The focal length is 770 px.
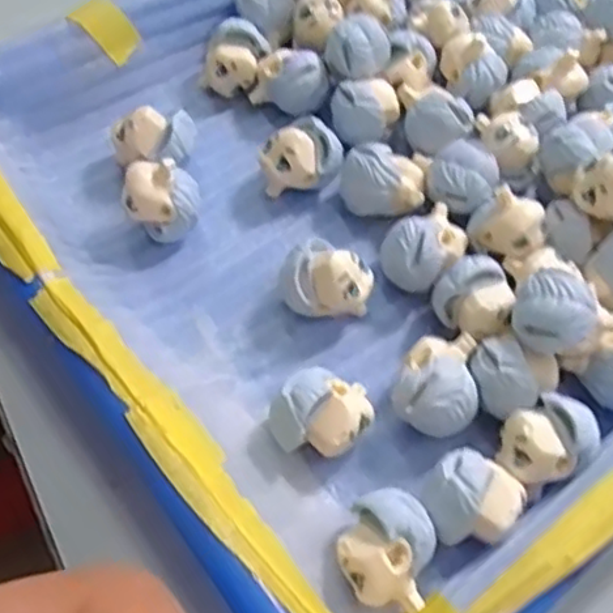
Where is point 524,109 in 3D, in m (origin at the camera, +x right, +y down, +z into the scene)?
(0.077, -0.070, 0.270)

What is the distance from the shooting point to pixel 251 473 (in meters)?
0.21

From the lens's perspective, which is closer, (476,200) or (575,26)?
(476,200)

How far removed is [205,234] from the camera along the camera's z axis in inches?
10.39

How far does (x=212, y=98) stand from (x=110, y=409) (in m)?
0.14

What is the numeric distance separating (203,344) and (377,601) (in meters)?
0.09

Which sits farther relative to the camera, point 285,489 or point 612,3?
point 612,3

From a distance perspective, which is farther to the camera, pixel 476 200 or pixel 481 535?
pixel 476 200

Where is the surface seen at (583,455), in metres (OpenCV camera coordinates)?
(0.075, 0.040, 0.208)

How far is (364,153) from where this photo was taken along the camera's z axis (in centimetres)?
25.8

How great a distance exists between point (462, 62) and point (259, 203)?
0.303 feet

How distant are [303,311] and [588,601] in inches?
4.49

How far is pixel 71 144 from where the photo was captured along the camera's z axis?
282mm

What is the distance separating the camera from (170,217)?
24.9cm

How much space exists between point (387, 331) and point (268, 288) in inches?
1.62

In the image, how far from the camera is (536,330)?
8.51 inches

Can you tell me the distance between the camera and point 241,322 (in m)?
0.25

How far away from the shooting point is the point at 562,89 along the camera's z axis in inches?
11.13

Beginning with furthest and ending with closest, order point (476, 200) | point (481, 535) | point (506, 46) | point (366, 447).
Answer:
point (506, 46) > point (476, 200) > point (366, 447) > point (481, 535)

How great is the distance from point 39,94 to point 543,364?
0.20m

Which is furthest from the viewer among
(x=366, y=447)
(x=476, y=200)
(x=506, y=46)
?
(x=506, y=46)

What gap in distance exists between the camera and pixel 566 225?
0.24 meters

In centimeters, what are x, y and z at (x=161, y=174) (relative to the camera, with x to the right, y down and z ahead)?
(-4.6, -4.2, 24.3)
